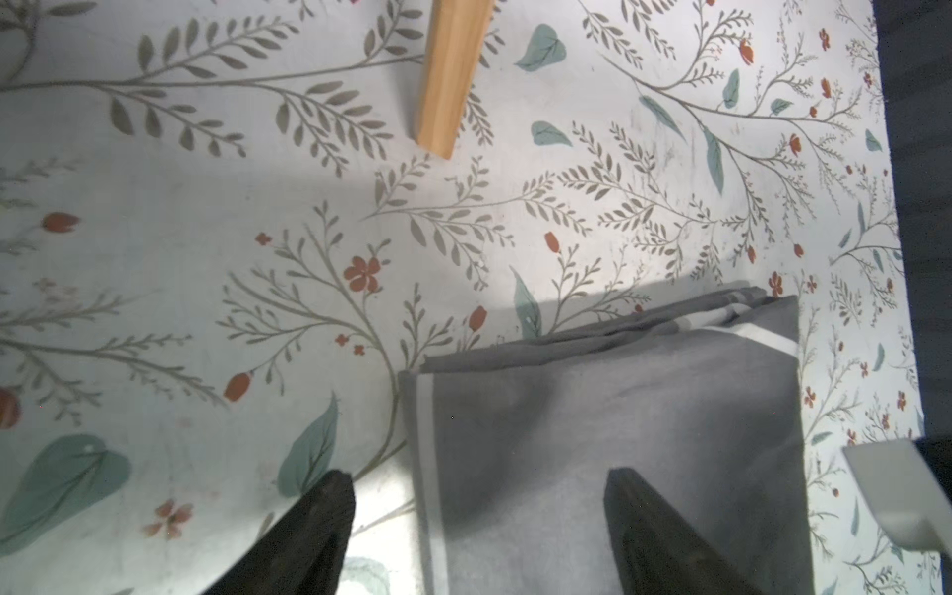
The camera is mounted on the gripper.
how much to nudge the hand left or right for the wooden easel leg
(in centimeters) Reply in plain English.
Answer: In the left-right direction, the wooden easel leg is displaced from the claw by 0.7 cm left.
Given the gripper's current pointing direction, how far ahead of the fingertips is the wooden easel leg in centimeters? Reply in plain English.
Answer: Along the gripper's pointing direction, the wooden easel leg lies ahead of the fingertips by 6.1 cm.
wrist view, how much up or down to line the jaws with the wooden easel leg in centimeters? Reply in plain English.
Answer: In the wrist view, the vertical jog that puts the tool tip in line with the wooden easel leg is 9.9 cm up.
